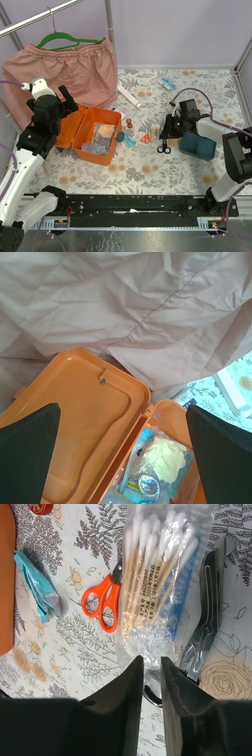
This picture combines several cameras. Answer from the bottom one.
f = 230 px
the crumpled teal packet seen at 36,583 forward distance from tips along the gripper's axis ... 0.093 m
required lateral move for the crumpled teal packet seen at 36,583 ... left
